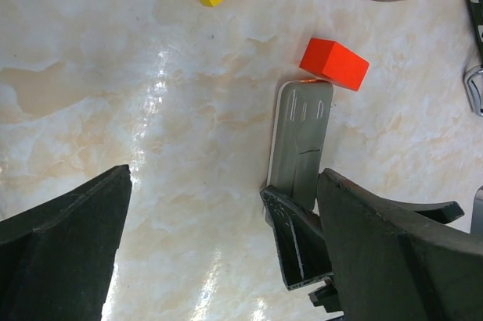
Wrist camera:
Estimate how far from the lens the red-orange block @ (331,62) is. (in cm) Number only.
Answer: 25.3
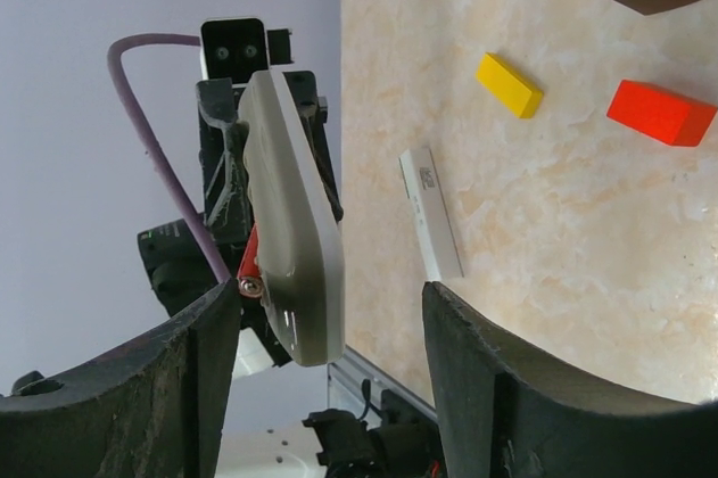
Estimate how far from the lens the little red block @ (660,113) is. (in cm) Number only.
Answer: 29.0
